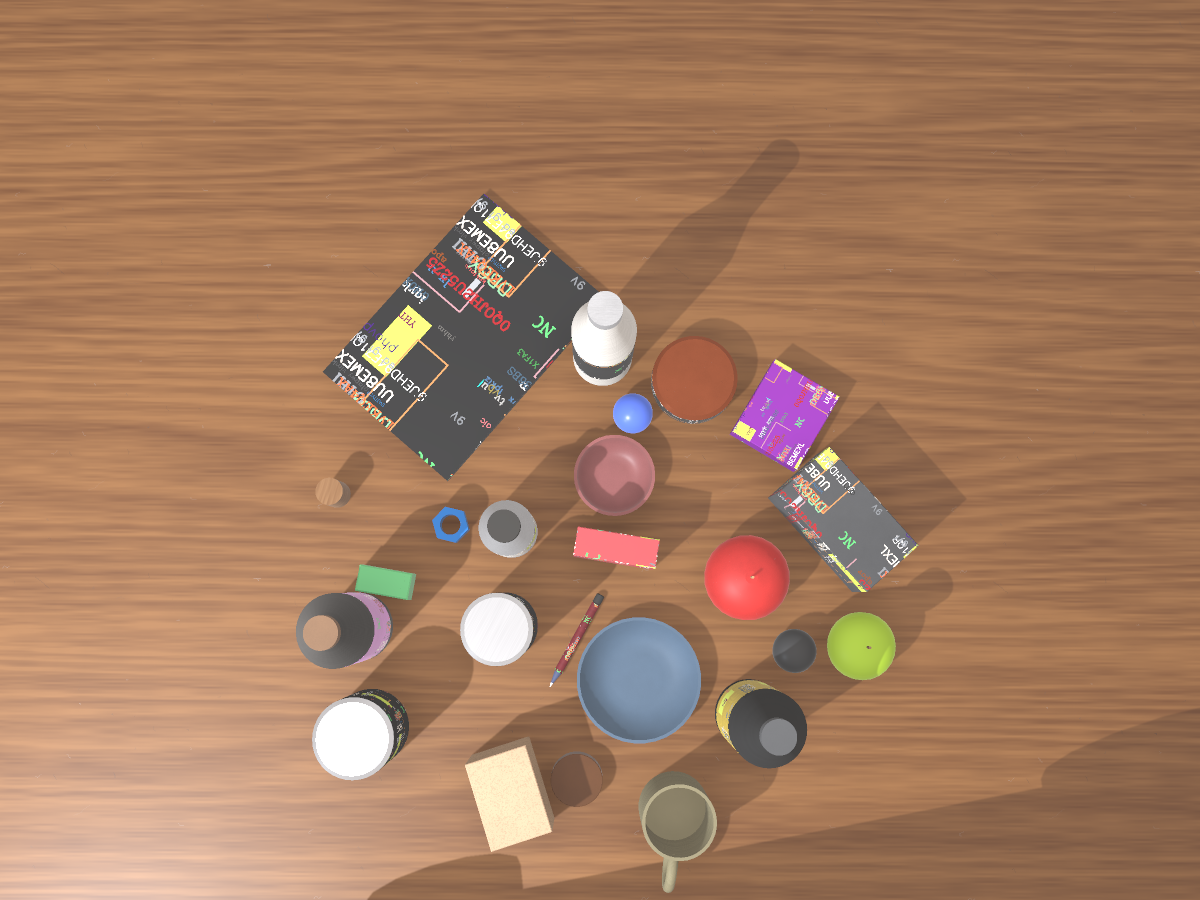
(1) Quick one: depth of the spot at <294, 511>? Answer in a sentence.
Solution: The depth of the spot at <294, 511> is 1.31 m.
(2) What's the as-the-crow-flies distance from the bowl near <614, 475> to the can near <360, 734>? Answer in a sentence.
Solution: Taking depth into account, the bowl near <614, 475> and the can near <360, 734> are 0.35 m apart.
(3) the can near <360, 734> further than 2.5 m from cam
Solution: no
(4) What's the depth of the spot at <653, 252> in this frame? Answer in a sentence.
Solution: The distance from the camera to the spot at <653, 252> is 1.34 m.
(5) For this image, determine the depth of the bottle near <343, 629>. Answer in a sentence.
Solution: The distance from the camera to the bottle near <343, 629> is 1.14 m.
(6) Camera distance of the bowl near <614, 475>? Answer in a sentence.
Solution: The z-distance from the camera to the bowl near <614, 475> is 1.32 m.
